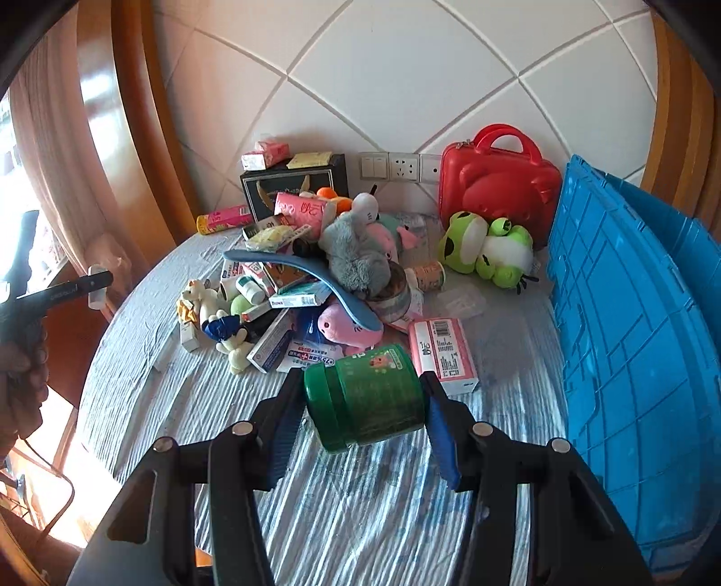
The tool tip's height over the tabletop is 28 cm.
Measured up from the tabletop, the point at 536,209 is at 14 cm.
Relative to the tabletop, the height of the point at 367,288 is 11 cm.
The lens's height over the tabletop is 40 cm.
